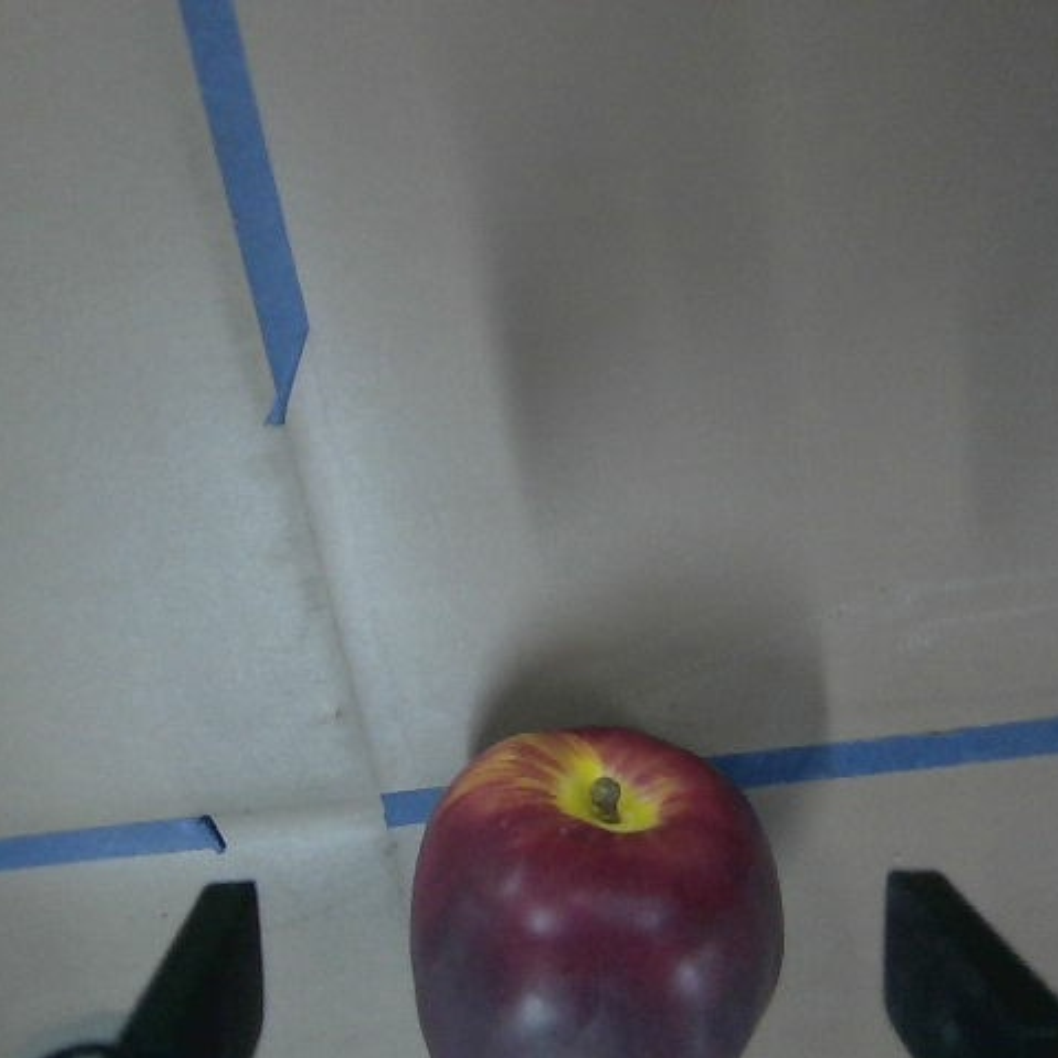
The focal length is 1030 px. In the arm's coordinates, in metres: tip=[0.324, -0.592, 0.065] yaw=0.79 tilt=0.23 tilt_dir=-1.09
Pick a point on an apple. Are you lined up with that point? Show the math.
Apple: pixel (597, 893)
Where the gripper would land: (566, 678)
Gap right in the image ~ 0.006 m
Gap up in the image ~ -0.016 m
Image right, in the arm's axes = (cos(yaw), sin(yaw)) = (cos(0.79), sin(0.79)) = (0.704, 0.710)
Image up, in the arm's axes = (-sin(yaw), cos(yaw)) = (-0.710, 0.704)
Move = gap right * image right + gap up * image up = 0.006 * (0.704, 0.710) + (-0.016) * (-0.710, 0.704) = (0.016, -0.007) m
Goal = tip + move = (0.324, -0.592) + (0.016, -0.007) = (0.340, -0.599) m
Length of the move = sqrt(0.016**2 + (-0.007)**2) = 0.017 m
Lined up (within 0.02 m)? 0.017 < 0.02, so yes
